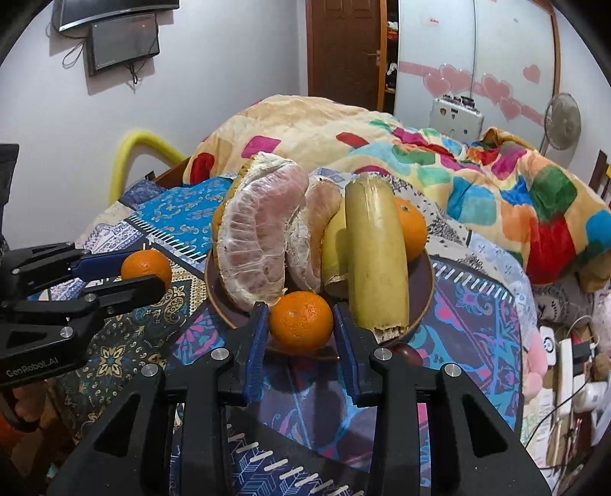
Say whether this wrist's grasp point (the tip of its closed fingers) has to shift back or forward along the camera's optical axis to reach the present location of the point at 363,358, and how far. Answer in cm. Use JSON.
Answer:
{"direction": "back", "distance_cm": 5.3}

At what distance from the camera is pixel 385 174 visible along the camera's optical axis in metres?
0.373

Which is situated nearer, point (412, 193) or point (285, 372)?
point (285, 372)

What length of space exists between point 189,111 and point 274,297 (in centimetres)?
153.8

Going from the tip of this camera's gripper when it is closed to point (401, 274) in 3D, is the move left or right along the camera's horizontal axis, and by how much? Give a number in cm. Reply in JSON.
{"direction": "right", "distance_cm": 5.6}

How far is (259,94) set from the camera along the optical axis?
172.9cm

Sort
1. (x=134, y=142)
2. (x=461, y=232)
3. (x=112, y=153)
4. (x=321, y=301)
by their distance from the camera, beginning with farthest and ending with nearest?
(x=134, y=142)
(x=112, y=153)
(x=461, y=232)
(x=321, y=301)

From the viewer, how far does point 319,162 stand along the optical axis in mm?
477

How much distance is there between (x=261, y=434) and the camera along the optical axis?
109 mm

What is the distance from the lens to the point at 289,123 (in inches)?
24.02

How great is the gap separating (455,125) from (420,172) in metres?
1.187

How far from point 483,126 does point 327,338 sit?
1.971 metres

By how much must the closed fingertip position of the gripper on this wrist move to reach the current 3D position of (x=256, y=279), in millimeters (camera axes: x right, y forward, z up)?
(-29, 25, 19)

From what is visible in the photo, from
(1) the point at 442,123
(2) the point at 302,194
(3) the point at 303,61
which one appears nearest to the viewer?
(2) the point at 302,194

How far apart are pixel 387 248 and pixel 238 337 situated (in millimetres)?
92

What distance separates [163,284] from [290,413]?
0.358 feet

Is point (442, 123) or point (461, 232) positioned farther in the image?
point (442, 123)

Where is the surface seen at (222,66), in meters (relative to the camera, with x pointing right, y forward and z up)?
(-0.549, 1.228, 1.340)

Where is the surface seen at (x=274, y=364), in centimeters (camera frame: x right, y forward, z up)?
(-1.6, 14.5, -7.4)

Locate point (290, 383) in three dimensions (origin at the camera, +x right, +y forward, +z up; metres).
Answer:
(-0.006, 0.135, -0.083)

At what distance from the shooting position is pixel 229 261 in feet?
0.485

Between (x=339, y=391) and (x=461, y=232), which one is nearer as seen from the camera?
(x=339, y=391)

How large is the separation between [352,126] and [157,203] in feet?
1.894

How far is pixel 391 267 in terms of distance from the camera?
0.124m

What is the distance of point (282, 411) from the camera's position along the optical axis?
0.121 meters

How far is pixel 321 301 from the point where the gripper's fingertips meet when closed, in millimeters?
18

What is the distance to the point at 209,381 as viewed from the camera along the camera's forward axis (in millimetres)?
63
